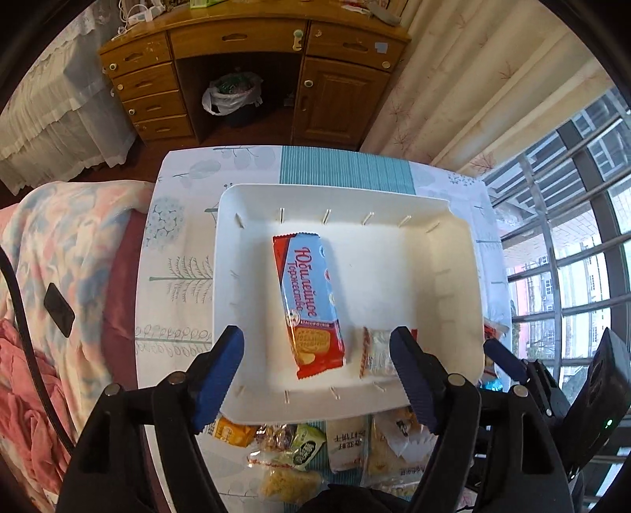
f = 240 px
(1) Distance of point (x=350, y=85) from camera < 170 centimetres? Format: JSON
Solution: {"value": true}
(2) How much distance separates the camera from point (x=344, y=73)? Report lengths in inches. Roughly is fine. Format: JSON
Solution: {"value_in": 27}
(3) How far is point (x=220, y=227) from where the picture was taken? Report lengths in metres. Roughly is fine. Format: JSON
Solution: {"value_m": 0.24}
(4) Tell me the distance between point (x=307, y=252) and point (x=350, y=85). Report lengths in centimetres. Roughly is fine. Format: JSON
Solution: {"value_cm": 83}
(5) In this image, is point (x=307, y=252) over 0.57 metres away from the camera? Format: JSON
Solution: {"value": false}
